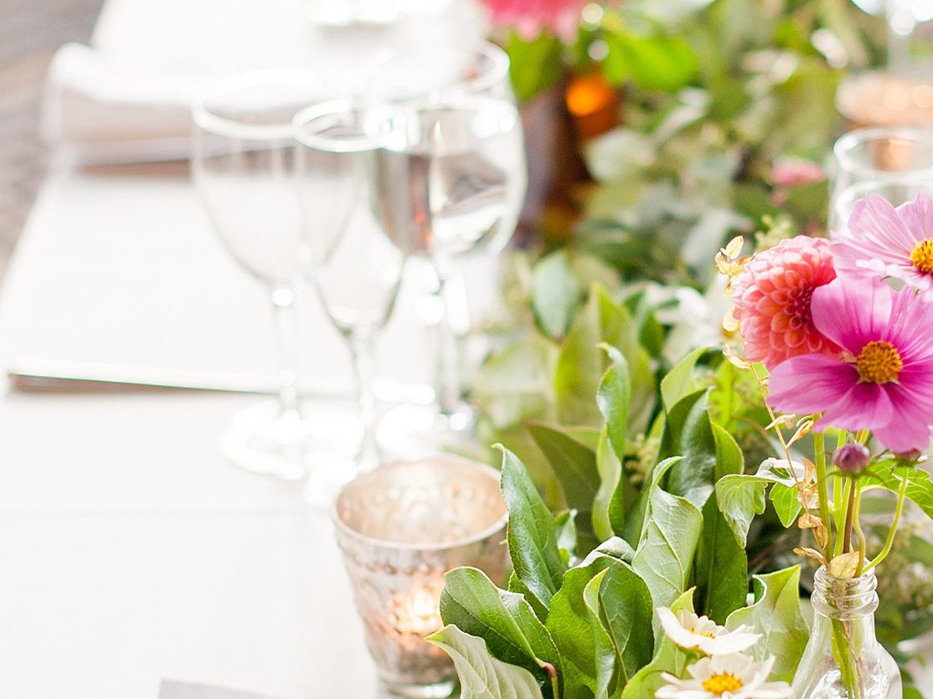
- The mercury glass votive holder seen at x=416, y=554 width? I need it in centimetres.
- 6.9 cm.
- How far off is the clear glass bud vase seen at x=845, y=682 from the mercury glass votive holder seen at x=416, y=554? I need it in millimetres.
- 204 mm.
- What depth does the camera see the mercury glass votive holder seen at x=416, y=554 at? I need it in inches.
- 50.2 in.
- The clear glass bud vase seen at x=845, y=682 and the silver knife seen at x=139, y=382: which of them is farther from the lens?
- The silver knife.
